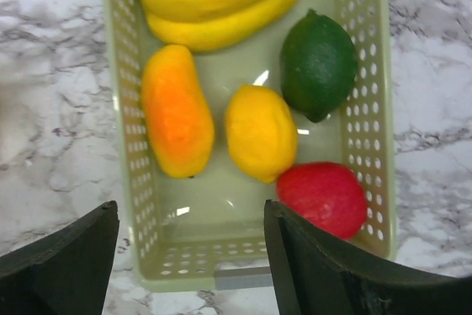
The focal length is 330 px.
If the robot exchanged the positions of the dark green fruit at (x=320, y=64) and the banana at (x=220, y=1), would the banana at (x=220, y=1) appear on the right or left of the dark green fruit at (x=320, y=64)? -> right
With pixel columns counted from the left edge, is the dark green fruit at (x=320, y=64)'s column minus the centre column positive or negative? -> positive
